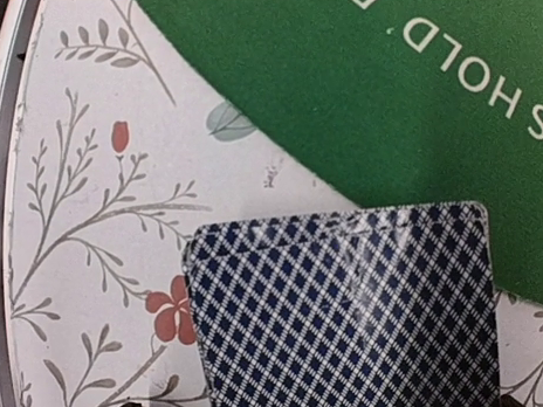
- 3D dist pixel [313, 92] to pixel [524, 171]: 6.1 cm
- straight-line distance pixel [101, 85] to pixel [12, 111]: 5.9 cm
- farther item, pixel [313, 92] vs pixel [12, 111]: pixel [12, 111]
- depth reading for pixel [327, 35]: 9.8 cm
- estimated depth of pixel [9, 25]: 12.7 cm
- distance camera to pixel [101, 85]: 10.4 cm
